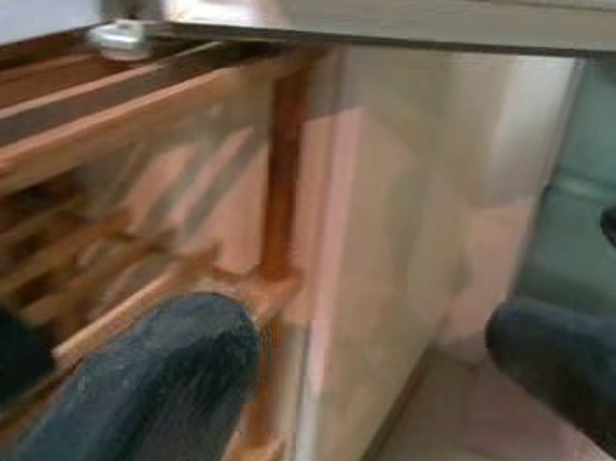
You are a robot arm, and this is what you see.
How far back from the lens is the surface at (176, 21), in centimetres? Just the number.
38.4
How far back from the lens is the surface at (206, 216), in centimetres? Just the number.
58.4
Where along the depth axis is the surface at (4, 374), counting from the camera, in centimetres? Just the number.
40.9
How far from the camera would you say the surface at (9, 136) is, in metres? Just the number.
0.293
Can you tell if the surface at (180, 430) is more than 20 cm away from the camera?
nope
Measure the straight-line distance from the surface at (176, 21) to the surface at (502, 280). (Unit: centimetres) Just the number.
88.7
